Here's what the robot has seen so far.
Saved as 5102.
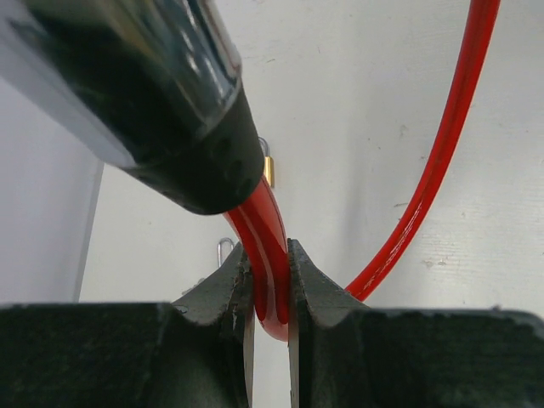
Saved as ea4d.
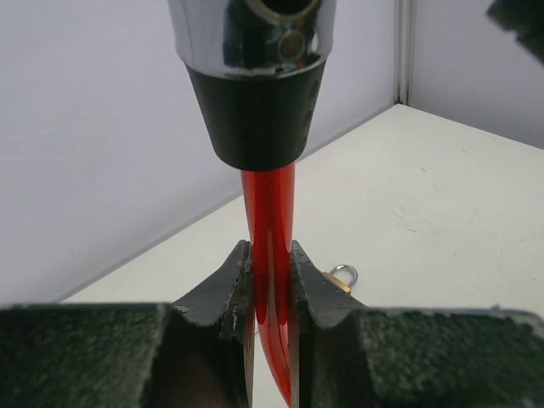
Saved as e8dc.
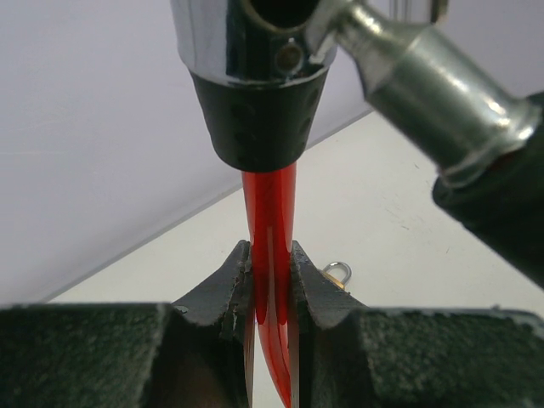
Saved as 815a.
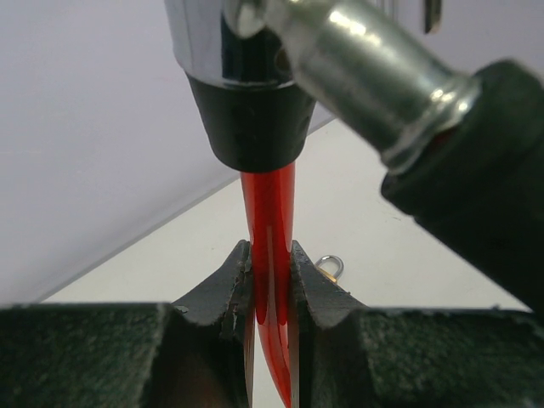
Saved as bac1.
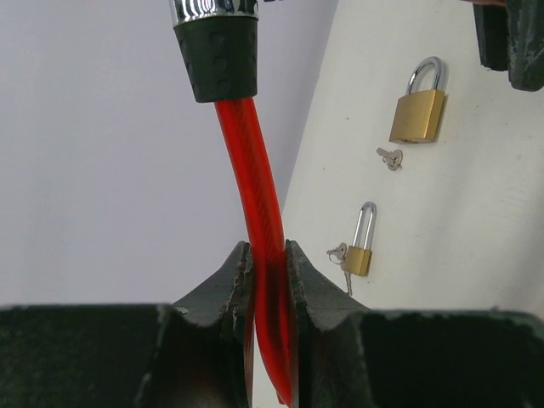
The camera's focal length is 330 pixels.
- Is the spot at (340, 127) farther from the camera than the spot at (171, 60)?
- No
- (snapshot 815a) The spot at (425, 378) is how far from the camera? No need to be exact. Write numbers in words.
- Thirty millimetres
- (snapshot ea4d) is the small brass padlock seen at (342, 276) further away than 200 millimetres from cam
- Yes
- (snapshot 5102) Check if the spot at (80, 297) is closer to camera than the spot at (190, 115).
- No
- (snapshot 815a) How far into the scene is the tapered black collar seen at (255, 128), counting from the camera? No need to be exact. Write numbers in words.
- Seventy-five millimetres
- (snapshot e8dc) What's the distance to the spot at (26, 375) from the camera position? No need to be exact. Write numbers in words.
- Thirty-one millimetres
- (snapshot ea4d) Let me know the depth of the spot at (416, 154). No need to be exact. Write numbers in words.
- Six hundred thirty-three millimetres
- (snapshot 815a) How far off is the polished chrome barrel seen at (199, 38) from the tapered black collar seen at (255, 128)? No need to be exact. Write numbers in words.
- Twenty-one millimetres
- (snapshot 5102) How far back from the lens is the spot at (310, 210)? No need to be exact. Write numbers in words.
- Four hundred three millimetres
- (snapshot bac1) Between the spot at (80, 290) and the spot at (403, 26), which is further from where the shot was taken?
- The spot at (80, 290)
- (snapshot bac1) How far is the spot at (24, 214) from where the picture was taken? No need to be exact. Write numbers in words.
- Five hundred twenty-six millimetres
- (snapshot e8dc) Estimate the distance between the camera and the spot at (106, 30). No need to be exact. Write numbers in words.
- Four hundred forty-nine millimetres
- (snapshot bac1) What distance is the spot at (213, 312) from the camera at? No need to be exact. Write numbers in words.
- Seventy-one millimetres
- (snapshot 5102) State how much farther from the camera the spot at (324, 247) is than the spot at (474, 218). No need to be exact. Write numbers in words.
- Fifty-four millimetres
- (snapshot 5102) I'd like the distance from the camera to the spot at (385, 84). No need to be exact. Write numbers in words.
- Three hundred ninety-three millimetres
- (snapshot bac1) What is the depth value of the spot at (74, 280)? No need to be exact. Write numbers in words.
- Five hundred seventy-five millimetres
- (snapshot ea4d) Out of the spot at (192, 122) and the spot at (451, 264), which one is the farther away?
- The spot at (192, 122)
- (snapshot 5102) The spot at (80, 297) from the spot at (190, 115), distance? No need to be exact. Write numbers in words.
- Five hundred seventy-one millimetres
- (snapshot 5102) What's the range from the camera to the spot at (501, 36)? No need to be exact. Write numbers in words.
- Three hundred fifty-three millimetres
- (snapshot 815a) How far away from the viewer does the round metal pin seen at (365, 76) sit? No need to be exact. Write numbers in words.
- Forty-seven millimetres
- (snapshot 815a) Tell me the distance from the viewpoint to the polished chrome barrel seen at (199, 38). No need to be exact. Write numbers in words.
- Sixty-two millimetres
